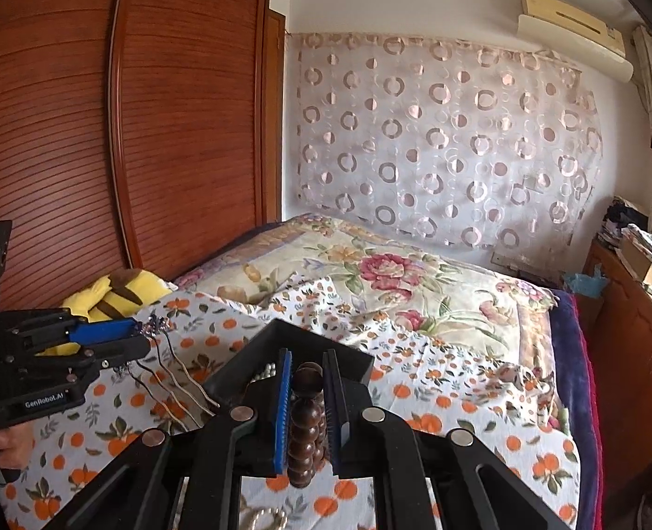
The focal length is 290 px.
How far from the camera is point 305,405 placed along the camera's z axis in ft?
0.36

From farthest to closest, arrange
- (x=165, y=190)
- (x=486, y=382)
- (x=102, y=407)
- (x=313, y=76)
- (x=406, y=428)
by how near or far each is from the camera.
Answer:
(x=313, y=76) > (x=165, y=190) > (x=486, y=382) > (x=102, y=407) > (x=406, y=428)

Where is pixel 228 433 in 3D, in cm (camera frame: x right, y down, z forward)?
(-2.6, 4.5, 6.4)

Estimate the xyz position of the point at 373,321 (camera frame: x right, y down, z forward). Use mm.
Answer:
(131, 154, 771)

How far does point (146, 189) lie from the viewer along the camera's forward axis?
801mm

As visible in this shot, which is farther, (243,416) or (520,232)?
(520,232)

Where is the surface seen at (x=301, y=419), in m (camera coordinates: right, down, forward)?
(-0.010, 0.064, 0.107)

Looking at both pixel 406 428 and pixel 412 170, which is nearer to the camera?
pixel 406 428

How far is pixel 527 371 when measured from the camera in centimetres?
58.8

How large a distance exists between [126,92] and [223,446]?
0.99m

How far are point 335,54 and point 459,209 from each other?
1.45m

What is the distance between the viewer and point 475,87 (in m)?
1.42

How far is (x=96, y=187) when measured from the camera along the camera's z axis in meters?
0.65

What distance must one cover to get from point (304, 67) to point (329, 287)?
73.75 inches

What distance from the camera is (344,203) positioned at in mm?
2215

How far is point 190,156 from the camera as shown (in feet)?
3.06

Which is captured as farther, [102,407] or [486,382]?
[486,382]

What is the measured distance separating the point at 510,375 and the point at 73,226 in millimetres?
1313

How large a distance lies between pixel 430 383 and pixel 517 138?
169.7 cm

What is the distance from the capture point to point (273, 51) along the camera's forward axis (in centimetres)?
172.5

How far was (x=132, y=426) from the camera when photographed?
0.728 ft

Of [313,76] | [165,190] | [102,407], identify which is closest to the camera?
[102,407]

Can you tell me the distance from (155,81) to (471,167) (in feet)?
5.94
